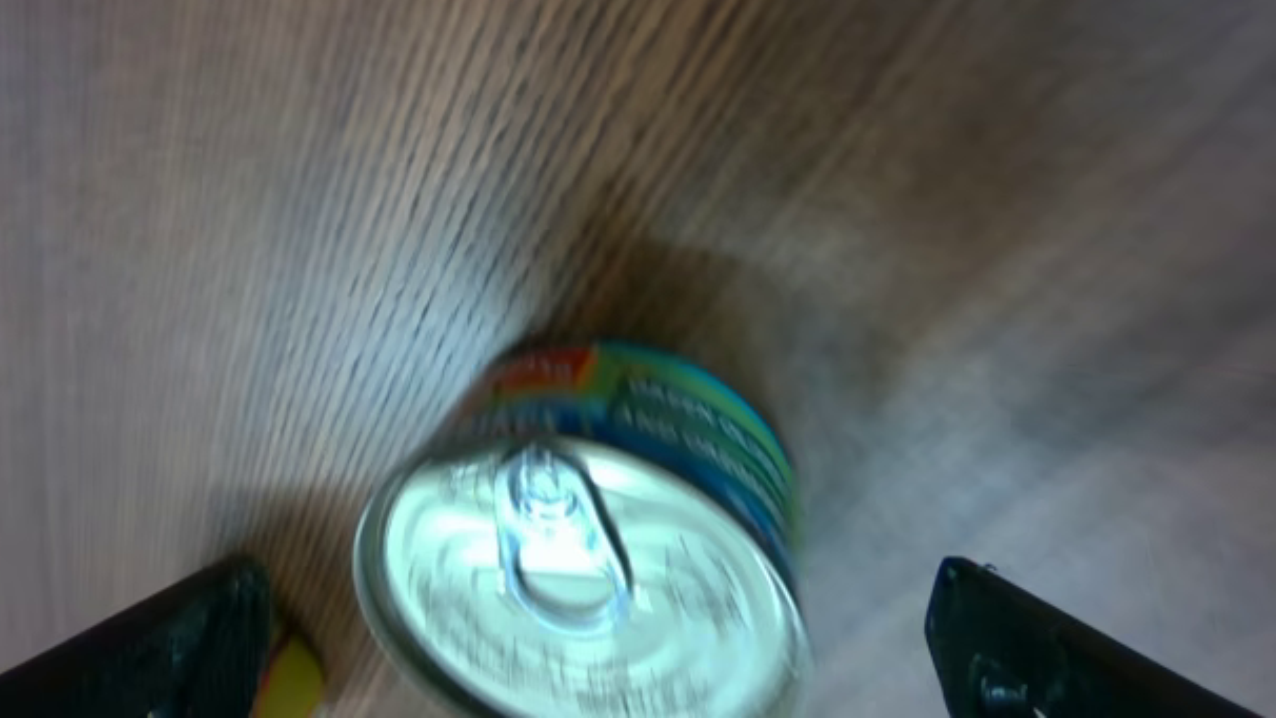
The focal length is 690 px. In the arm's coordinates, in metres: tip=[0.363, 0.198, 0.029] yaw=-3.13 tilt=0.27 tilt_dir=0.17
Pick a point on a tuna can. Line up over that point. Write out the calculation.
Tuna can: at (575, 563)
Spot straight below the gripper: (612, 548)
Error right in the image ≈ -0.006 m
Error up in the image ≈ -0.004 m
Image right, in the arm's axes = (cos(yaw), sin(yaw)) = (cos(-3.13), sin(-3.13)) = (-1.000, -0.012)
Image up, in the arm's axes = (-sin(yaw), cos(yaw)) = (0.012, -1.000)
Move = error right · image right + error up · image up = -0.006 · (-1.000, -0.012) + (-0.004) · (0.012, -1.000) = (0.006, 0.004) m
Target = tip + move = (0.363, 0.198) + (0.006, 0.004) = (0.369, 0.202) m
Distance to move = √(0.006² + 0.004²) = 0.007 m
Lined up before moving (within 0.02 m)? 0.007 < 0.02, so yes
